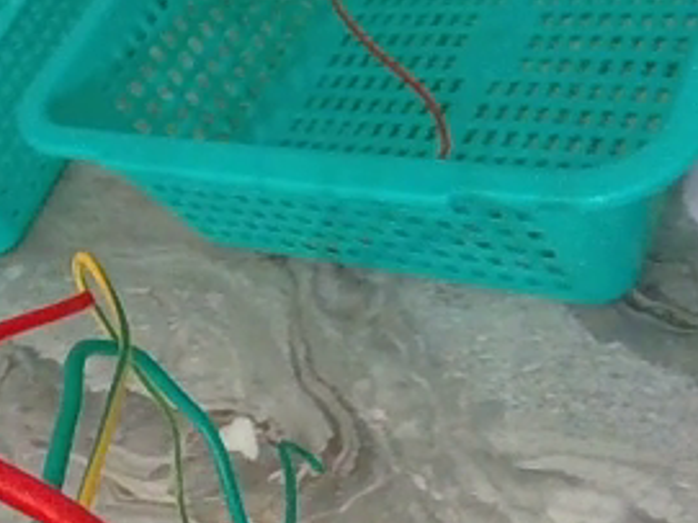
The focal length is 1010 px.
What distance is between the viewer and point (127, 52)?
1.427 feet

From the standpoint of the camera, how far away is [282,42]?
0.516 meters

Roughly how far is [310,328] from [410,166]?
12.9cm

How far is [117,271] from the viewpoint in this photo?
1.569ft

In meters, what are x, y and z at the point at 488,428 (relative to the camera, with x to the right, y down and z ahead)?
(0.048, 0.060, 0.367)

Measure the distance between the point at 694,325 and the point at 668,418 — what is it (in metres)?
0.038

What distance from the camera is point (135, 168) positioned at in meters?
0.355

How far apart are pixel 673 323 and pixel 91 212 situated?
0.941 feet

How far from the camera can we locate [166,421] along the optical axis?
16.21 inches

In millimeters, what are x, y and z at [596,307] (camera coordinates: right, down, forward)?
(89, 17, 386)

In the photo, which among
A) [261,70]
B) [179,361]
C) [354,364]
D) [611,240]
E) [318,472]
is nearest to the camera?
[611,240]

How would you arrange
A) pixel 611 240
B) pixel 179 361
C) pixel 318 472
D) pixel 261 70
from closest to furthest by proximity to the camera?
pixel 611 240 < pixel 318 472 < pixel 179 361 < pixel 261 70

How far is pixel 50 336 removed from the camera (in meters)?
0.465

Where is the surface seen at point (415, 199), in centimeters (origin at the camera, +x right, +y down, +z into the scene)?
(1.9, -1.8, 30.3)

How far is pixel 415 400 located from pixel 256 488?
0.068 meters

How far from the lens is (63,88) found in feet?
1.331

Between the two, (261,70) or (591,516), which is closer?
(591,516)

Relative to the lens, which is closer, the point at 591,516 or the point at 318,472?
the point at 591,516

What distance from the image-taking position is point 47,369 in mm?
452

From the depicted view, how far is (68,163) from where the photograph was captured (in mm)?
544

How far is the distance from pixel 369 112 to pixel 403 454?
0.186 metres

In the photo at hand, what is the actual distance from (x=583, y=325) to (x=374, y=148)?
5.41 inches
